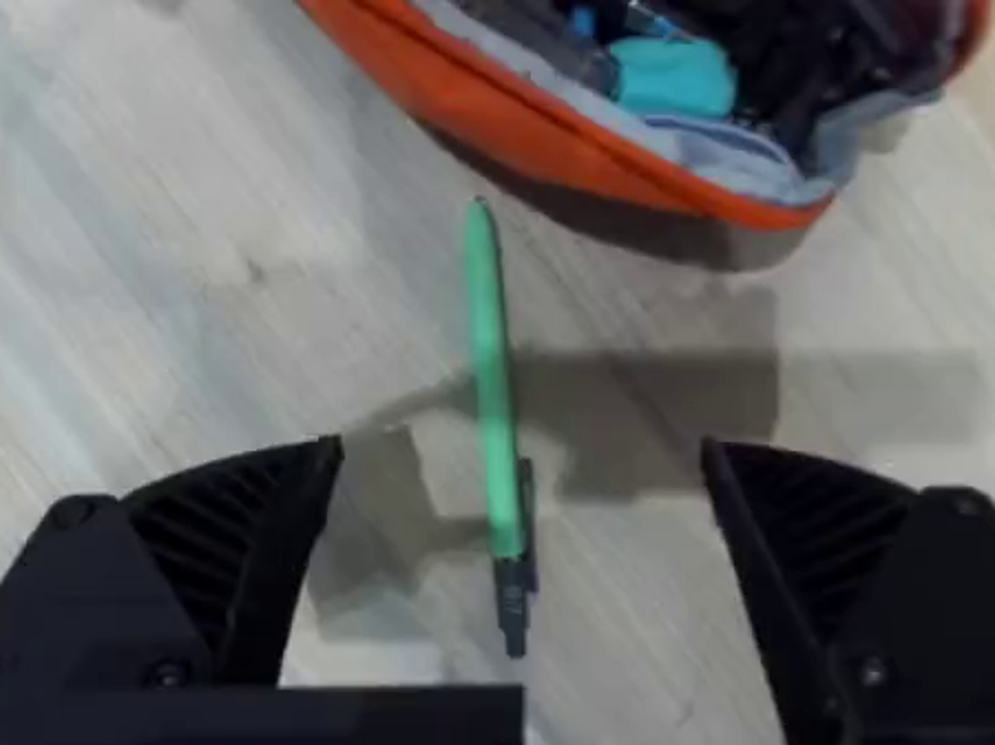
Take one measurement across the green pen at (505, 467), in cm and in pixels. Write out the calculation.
True size ≈ 14.7 cm
Opposite edges: (481, 199), (523, 655)
Size in pixels = √((523 − 481)² + (655 − 199)²) = 458 px
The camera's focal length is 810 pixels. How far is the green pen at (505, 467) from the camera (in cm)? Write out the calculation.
Distance from the camera = focal length × true size / size in pixels = 810 × 14.7 / 458 = 26.0 cm
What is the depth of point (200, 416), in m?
0.273
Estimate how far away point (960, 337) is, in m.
0.257
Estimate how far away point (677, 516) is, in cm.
26.6
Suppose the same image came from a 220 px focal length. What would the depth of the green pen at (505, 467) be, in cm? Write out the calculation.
Distance from the camera = focal length × true size / size in pixels = 220 × 14.7 / 458 = 7.1 cm
